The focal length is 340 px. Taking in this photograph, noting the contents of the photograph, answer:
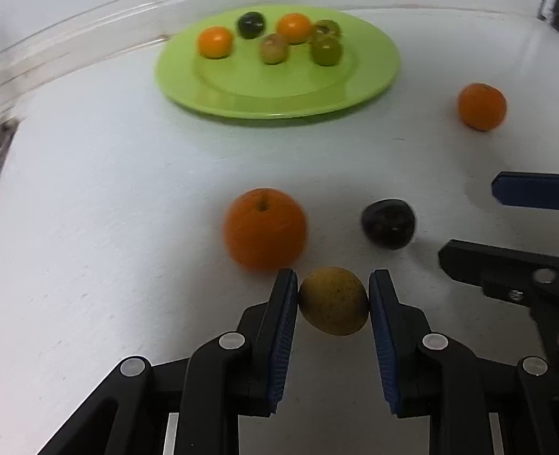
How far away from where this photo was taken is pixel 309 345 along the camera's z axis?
5.70 inches

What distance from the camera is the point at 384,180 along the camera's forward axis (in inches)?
7.71

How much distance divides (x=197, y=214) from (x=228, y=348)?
0.391 feet

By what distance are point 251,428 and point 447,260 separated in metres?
0.109

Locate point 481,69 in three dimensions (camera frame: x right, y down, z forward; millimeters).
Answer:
(210, -166, 278)

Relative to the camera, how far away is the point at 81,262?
0.566 ft

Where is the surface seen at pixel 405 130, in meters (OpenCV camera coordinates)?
(0.090, -0.070, 0.221)

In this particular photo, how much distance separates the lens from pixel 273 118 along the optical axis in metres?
0.209

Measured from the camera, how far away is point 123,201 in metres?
0.196

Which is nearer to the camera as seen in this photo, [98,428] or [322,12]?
[98,428]

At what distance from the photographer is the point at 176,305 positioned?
158 millimetres

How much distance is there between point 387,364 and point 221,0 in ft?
1.261

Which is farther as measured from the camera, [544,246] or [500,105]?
[500,105]

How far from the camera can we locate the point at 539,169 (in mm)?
197

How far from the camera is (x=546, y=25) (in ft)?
1.366

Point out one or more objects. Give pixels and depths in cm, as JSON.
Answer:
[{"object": "white kitchen counter", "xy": [108, 238], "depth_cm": 18.1}, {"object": "small yellow-brown fruit", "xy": [333, 300], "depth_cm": 11.4}, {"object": "green plate", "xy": [364, 86], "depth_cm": 22.9}, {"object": "large orange", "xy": [264, 229], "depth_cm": 14.3}, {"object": "dark plum", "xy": [387, 223], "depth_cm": 15.3}]

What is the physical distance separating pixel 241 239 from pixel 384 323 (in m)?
0.076

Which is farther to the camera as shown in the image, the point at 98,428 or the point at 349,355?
the point at 349,355
